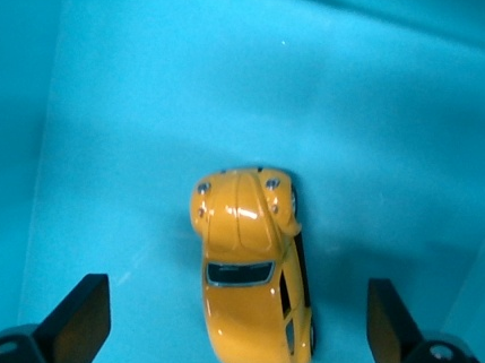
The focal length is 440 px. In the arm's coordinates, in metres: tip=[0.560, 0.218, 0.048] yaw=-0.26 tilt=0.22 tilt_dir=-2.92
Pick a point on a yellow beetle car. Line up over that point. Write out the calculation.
Yellow beetle car: pixel (251, 286)
Where the gripper would land: (251, 277)
Error right in the image ~ 0.000 m
Error up in the image ~ -0.004 m
Image right, in the arm's axes = (cos(yaw), sin(yaw)) = (cos(-0.26), sin(-0.26)) = (0.966, -0.257)
Image up, in the arm's axes = (-sin(yaw), cos(yaw)) = (0.257, 0.966)
Move = error right * image right + error up * image up = 0.000 * (0.966, -0.257) + (-0.004) * (0.257, 0.966) = (-0.001, -0.004) m
Target = tip + move = (0.560, 0.218) + (-0.001, -0.004) = (0.559, 0.214) m
Distance to move = sqrt((-0.001)**2 + (-0.004)**2) = 0.004 m
Lined up to begin with (within 0.02 m)? 0.004 < 0.02, so yes
